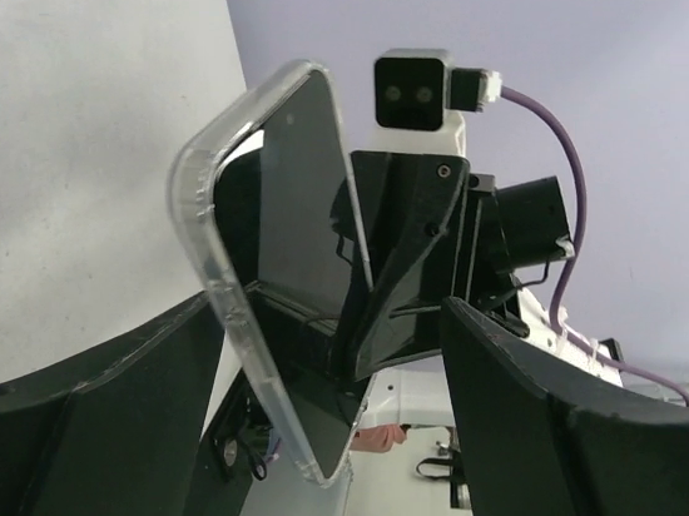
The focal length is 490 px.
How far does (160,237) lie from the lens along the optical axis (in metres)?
0.47

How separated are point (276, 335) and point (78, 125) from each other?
30.9 centimetres

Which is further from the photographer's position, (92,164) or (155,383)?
(92,164)

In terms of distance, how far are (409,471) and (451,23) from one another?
2611 millimetres

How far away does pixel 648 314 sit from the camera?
0.82 m

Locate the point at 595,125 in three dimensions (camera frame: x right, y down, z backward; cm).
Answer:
(36.2, -19.0, -69.8)

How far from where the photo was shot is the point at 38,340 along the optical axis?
32.2cm

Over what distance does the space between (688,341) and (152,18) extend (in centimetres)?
93.9

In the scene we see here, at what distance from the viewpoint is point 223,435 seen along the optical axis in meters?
0.54

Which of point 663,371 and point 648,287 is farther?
point 663,371

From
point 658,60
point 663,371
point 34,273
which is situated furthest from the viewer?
point 663,371

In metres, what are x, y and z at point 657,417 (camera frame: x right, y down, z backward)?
(0.039, 0.020, -0.061)

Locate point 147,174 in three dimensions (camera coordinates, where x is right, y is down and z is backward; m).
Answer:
(-0.182, -0.077, -0.452)

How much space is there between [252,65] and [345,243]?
0.62 m

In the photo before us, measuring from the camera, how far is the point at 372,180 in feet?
0.85

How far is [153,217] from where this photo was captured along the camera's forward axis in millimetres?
456

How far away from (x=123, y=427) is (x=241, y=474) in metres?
0.55

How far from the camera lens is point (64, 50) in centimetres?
36.0

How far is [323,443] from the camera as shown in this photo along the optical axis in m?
0.19

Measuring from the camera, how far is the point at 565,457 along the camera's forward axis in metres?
0.07

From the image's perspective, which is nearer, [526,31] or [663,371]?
[526,31]

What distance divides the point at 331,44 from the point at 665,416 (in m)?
0.71

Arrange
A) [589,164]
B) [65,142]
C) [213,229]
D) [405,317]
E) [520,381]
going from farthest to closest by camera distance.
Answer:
[589,164] > [65,142] > [405,317] > [213,229] > [520,381]
